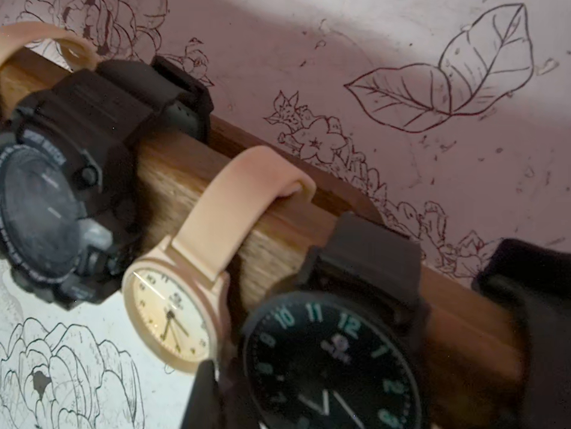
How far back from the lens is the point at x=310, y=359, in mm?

92 mm

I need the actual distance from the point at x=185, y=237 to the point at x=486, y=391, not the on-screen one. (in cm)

6.7 cm

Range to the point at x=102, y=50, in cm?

20.2 cm

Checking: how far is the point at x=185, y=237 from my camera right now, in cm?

9.6 cm

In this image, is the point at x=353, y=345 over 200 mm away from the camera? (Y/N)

N

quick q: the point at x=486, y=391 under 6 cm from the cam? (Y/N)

N

